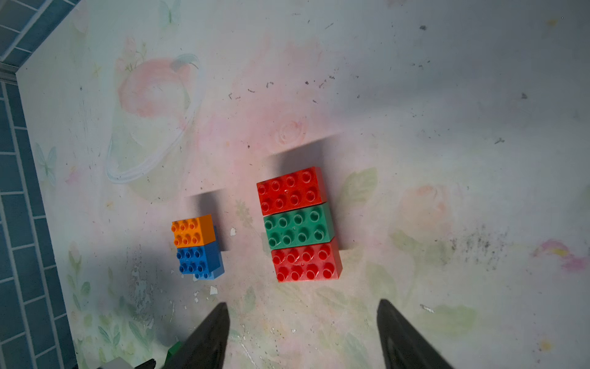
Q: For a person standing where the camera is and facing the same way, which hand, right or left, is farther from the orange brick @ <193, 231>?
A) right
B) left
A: A
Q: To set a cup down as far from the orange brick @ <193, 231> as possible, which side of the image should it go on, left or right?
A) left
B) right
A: B
